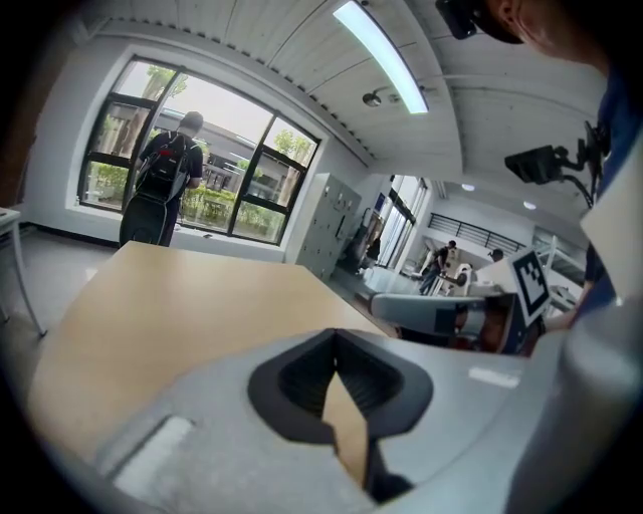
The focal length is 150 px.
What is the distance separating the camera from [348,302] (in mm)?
2290

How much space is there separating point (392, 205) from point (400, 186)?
72.1cm

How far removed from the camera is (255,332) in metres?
0.35

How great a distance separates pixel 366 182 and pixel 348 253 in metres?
1.66

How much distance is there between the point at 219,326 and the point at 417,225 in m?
6.50

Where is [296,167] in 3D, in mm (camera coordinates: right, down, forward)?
(-540, -1529, 2374)

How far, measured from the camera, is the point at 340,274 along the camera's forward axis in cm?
327.3

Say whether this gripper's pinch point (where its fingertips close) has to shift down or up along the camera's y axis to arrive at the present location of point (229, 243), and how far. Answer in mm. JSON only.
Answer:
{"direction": "up", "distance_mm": 221}

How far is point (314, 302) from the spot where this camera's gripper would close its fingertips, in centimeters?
54.2

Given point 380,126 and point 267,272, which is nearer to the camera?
point 267,272

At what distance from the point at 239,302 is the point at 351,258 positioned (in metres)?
3.07

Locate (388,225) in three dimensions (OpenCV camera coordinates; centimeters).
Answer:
(202.1, -100.1, 482.3)

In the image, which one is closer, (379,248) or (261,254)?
(261,254)

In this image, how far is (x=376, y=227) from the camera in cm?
333.5

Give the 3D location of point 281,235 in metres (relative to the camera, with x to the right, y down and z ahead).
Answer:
(-0.850, -0.364, 2.697)

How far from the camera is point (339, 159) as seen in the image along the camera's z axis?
249.2 centimetres

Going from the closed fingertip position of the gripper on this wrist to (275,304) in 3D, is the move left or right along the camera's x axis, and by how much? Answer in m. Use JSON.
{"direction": "left", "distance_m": 0.192}

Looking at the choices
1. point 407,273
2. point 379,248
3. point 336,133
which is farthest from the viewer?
point 407,273

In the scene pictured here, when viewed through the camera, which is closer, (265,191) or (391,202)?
(265,191)

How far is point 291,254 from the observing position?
2.40 meters

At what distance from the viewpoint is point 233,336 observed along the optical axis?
12.05 inches

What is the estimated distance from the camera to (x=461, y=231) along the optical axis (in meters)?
4.77

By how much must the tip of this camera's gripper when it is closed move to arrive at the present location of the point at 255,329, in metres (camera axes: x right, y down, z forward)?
(-0.203, 0.148, 0.250)

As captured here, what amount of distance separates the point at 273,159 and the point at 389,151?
2067 mm

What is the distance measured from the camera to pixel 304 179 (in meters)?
2.49

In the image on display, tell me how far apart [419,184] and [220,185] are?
6375 millimetres

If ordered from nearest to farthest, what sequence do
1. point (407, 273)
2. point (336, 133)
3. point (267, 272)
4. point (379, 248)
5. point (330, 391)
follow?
point (330, 391) < point (267, 272) < point (336, 133) < point (379, 248) < point (407, 273)
